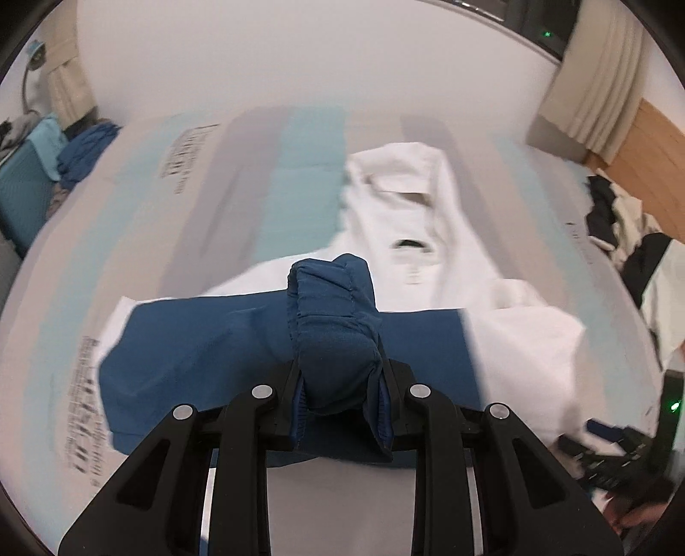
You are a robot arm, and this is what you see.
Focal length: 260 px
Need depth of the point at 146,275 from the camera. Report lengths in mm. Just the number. 305
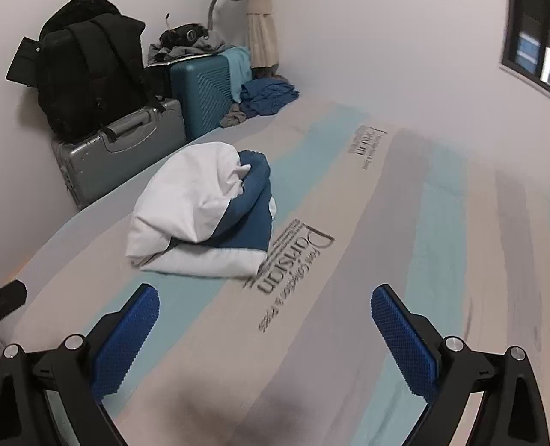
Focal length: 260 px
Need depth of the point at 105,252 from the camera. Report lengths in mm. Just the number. 431
